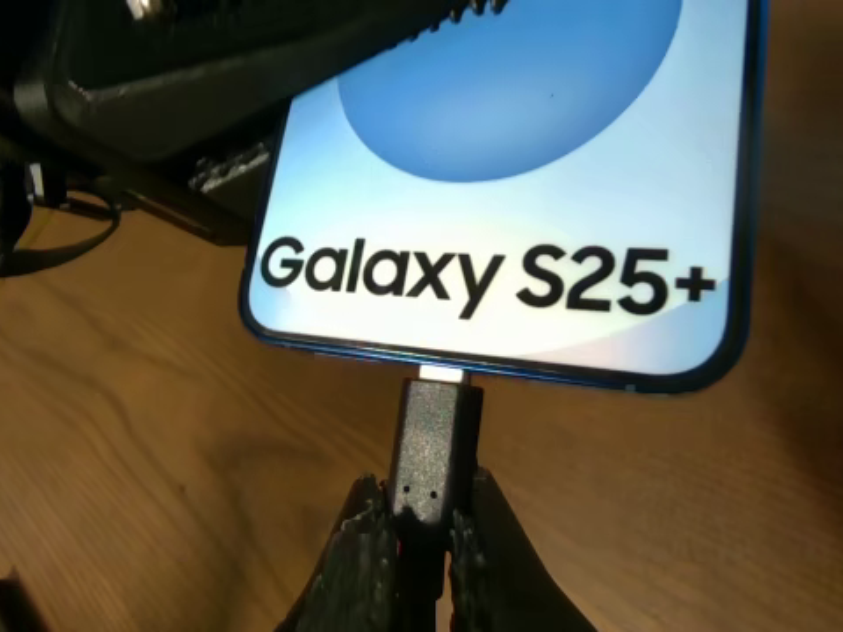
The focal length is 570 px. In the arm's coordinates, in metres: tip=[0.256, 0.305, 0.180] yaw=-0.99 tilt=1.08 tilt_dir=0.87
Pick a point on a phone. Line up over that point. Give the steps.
Phone: at (504, 225)
Spot straight below the gripper: (626, 619)
Gap right in the picture: about 0.029 m (as if seen from straight overhead; perspective puts the point's pixel left of the landing spot)
Gap up in the picture: about 0.032 m
Picture right, in the arm's axes = (cos(yaw), sin(yaw)) = (cos(-0.99), sin(-0.99)) = (0.549, -0.836)
Picture up, in the arm's axes = (-sin(yaw), cos(yaw)) = (0.836, 0.549)
Move = gap right * picture right + gap up * picture up = 0.029 * (0.549, -0.836) + 0.032 * (0.836, 0.549) = (0.043, -0.007) m
Target = tip + move = (0.256, 0.305) + (0.043, -0.007) = (0.299, 0.298) m
Distance to move = sqrt(0.043^2 + (-0.007)^2) = 0.044 m
Lined up already (within 0.02 m)? 0.044 >= 0.02, so no
